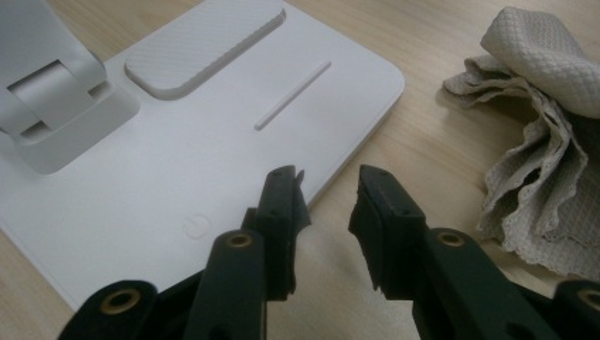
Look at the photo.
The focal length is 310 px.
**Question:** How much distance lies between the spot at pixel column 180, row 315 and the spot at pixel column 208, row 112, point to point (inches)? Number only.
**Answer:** 3.7

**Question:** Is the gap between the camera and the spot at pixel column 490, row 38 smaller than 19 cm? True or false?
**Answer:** True.

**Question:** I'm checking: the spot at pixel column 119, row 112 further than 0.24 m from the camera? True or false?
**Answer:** False.

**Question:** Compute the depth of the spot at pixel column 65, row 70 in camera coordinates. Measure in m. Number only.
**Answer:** 0.108

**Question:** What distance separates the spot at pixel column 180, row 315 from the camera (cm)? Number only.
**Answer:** 6.2

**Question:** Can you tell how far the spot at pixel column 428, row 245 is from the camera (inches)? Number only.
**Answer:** 2.6

